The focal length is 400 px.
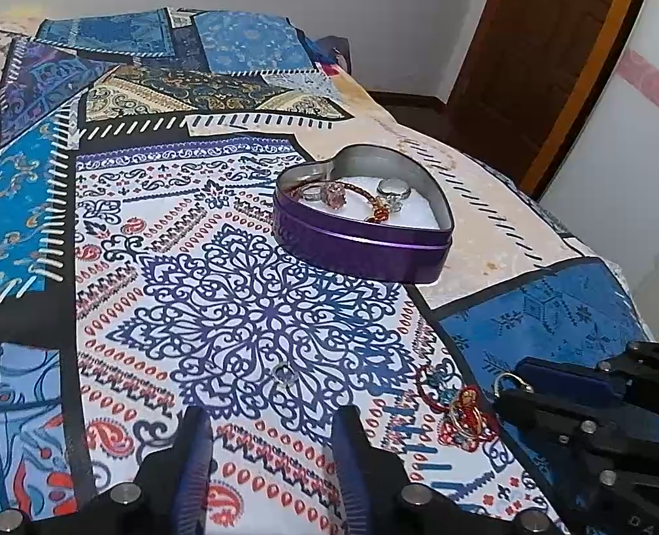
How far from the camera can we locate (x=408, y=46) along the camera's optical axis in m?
1.828

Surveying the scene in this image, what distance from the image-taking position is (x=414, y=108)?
213.8 centimetres

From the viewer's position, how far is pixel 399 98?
207.1cm

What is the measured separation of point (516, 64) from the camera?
5.497 ft

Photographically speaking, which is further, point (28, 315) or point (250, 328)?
point (250, 328)

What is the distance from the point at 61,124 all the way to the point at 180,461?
0.932 feet

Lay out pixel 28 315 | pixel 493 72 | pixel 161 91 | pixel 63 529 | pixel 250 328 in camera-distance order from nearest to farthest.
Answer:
pixel 63 529 < pixel 28 315 < pixel 250 328 < pixel 161 91 < pixel 493 72

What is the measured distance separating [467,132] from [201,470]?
7.519 ft

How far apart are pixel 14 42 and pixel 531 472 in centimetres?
70.7

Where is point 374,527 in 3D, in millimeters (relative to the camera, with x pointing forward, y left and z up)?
(64, -10, -48)

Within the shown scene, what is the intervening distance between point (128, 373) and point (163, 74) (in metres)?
0.305

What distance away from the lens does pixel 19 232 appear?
17.2cm

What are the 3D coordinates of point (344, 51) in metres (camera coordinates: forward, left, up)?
(1.395, -0.082, 0.834)

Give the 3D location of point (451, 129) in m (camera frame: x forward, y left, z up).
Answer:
(2.083, -0.690, 0.777)

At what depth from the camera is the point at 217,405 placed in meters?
0.133

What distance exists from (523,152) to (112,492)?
208.4cm

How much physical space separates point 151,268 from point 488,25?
2231 millimetres

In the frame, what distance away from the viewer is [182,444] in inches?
3.57

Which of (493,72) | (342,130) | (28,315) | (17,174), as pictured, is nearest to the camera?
(28,315)

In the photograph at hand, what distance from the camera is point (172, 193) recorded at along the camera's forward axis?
24.1 centimetres

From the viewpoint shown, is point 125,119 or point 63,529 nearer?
point 63,529

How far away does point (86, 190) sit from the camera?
22.0cm

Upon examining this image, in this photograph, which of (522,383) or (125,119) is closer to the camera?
(522,383)
